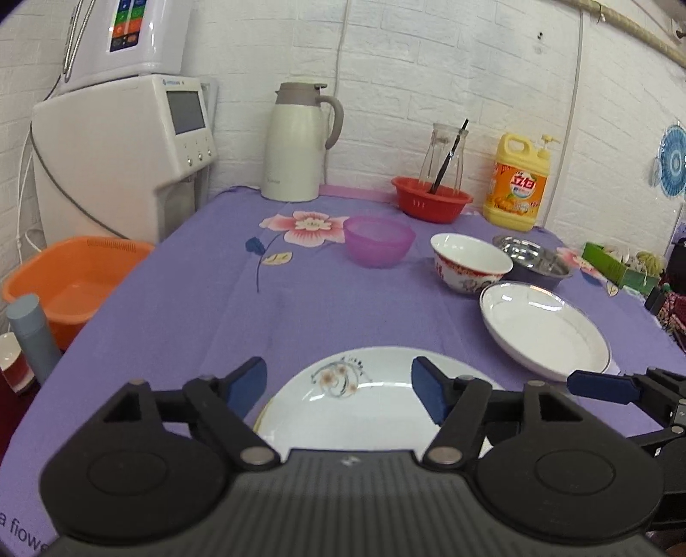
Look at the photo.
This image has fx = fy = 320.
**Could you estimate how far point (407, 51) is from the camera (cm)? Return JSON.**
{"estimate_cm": 60.2}

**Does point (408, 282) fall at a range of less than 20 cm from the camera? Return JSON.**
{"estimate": false}

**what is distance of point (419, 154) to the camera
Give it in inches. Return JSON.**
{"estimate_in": 29.0}

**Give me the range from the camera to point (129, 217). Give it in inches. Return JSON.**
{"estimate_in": 20.8}

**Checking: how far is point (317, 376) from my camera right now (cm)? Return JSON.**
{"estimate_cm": 20.6}

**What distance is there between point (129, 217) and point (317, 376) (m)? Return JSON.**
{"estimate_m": 0.578}

